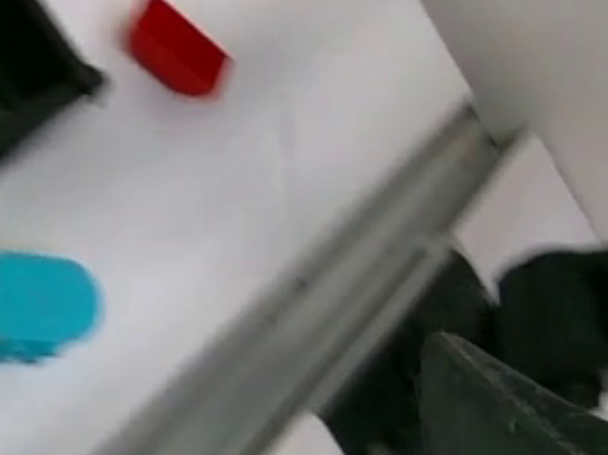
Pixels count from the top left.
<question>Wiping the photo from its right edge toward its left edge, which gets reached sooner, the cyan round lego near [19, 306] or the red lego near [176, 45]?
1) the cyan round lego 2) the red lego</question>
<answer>2)</answer>
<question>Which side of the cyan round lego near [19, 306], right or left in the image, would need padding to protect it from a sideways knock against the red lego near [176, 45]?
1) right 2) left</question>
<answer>1)</answer>
